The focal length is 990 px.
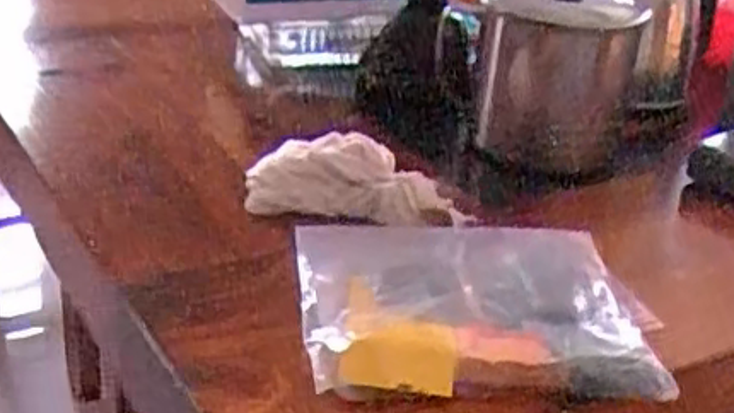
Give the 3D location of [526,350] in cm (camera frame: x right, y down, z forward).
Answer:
(7.6, 6.9, 47.2)

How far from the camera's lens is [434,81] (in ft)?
2.92

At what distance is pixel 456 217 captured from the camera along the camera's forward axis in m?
0.62

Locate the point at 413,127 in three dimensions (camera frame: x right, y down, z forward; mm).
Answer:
(44, -74, 922)

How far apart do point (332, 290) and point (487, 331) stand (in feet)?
0.30

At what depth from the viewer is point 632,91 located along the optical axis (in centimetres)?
75.7

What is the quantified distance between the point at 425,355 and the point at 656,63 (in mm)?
445

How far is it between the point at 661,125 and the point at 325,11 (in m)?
0.31

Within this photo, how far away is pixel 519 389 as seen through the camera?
461mm

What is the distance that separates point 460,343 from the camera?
476 mm

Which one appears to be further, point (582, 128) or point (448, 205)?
point (582, 128)

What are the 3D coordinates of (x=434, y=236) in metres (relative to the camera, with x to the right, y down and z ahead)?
(0.040, 0.018, 0.590)

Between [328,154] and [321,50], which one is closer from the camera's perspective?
[328,154]

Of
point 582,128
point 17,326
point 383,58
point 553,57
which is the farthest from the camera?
point 17,326

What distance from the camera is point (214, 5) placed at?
34.41 inches

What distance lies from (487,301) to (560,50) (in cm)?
25.3

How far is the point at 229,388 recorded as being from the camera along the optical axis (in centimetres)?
46.4

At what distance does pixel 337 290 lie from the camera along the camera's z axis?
53.3cm

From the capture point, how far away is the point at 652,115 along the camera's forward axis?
83.0 centimetres

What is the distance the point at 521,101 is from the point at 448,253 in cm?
22.1

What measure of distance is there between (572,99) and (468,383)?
34.2cm

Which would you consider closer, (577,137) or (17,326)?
(577,137)

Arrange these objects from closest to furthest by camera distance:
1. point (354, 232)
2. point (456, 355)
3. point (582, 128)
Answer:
point (456, 355), point (354, 232), point (582, 128)
